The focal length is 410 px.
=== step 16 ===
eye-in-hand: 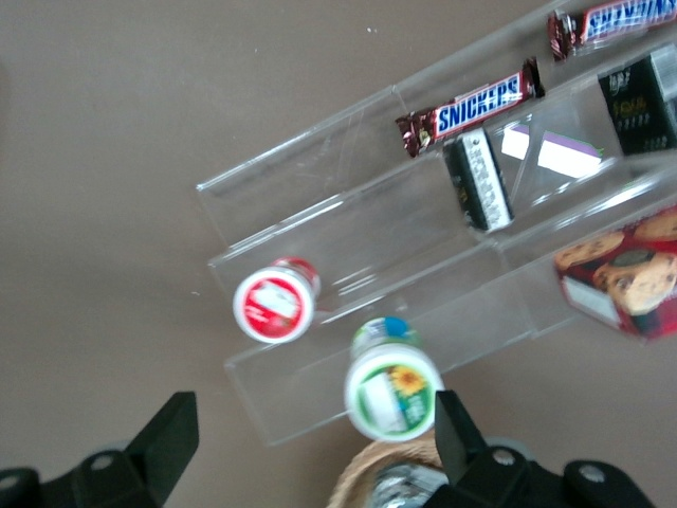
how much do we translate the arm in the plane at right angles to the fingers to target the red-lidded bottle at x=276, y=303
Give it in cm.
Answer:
Left 3.9 cm, then up 0.1 cm.
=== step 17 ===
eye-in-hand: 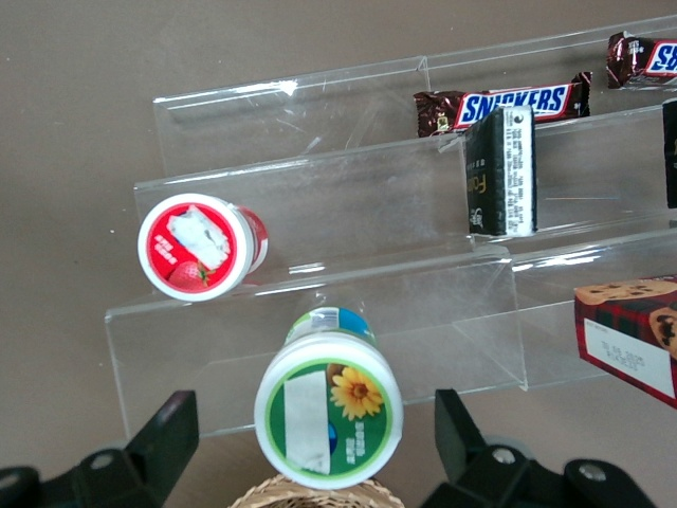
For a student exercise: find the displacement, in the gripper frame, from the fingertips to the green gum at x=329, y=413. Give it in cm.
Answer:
Right 0.5 cm, then down 0.1 cm, then back 1.2 cm.
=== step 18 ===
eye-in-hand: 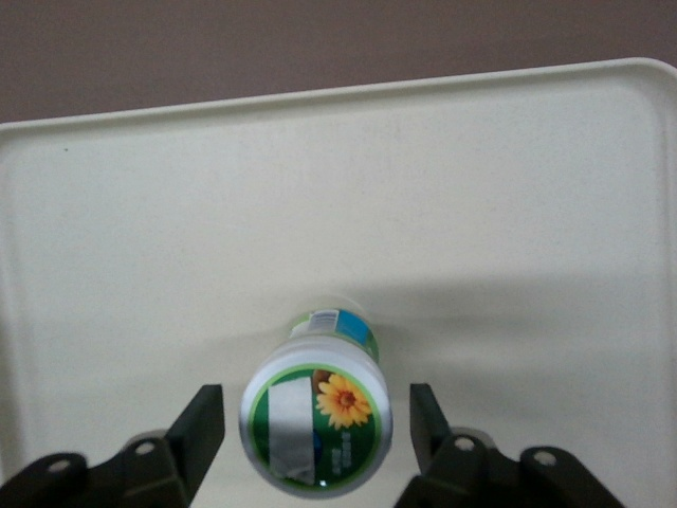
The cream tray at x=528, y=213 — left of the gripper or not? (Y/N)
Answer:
N.
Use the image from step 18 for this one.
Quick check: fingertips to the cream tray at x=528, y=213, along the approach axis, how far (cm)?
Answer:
7.1 cm.
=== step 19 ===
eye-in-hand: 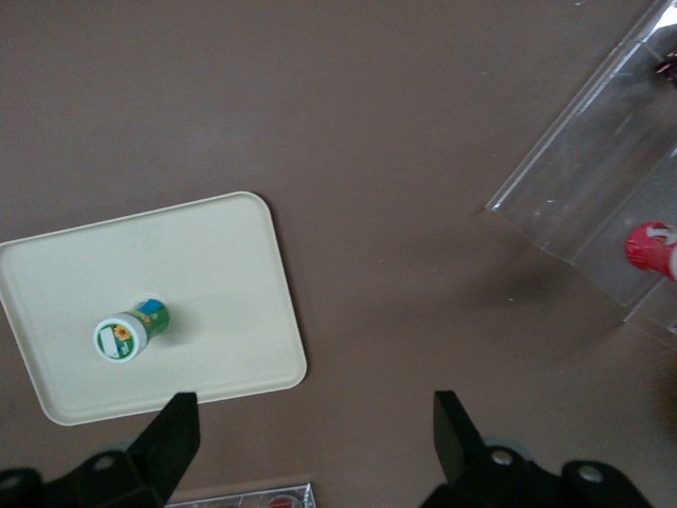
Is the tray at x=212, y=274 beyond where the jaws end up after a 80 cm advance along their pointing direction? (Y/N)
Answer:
N.
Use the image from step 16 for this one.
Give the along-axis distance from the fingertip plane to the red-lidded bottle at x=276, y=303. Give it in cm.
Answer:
13.8 cm.
